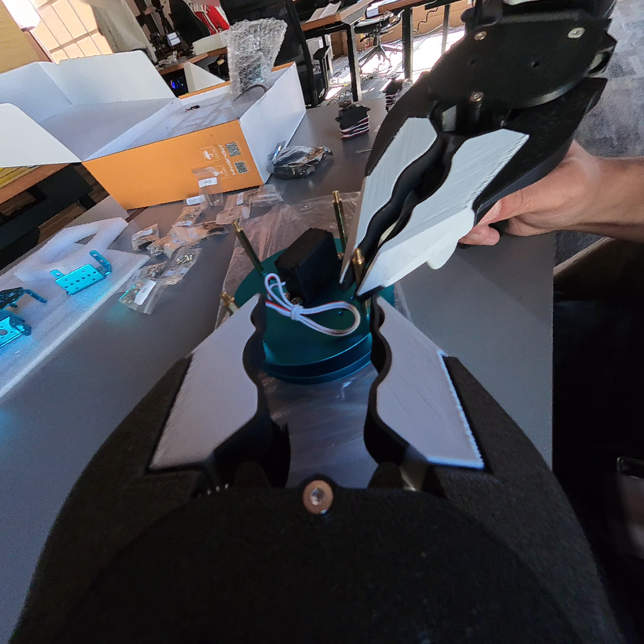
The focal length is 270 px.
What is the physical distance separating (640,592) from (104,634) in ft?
1.105

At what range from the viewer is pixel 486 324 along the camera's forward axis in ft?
0.635

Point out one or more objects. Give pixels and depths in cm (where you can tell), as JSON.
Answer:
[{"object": "clear plastic sheet", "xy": [320, 411]}, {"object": "black servo block", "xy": [306, 265], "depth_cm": 16.9}, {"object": "bundled red-and-white wire", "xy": [313, 317]}, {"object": "grey table", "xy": [87, 366], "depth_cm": 26.2}]

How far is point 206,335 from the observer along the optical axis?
25.1cm

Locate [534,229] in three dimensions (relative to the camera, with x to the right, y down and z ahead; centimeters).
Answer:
(17.3, -7.5, 21.9)

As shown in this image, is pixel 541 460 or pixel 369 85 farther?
pixel 369 85

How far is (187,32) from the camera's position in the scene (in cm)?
383.2

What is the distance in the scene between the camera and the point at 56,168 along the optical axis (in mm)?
909

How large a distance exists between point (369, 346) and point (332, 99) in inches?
153.61

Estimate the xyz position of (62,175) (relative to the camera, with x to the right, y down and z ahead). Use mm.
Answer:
(-929, -524, 967)

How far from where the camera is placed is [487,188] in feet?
0.389

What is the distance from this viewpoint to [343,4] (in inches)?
75.22

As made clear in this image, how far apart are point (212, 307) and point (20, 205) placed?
1.252 m

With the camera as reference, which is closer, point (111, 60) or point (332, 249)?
point (332, 249)

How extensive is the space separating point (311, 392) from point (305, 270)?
8.5 centimetres

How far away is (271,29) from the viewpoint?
1.608 ft

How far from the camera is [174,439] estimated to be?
0.065 metres

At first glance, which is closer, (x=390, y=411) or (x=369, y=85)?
(x=390, y=411)
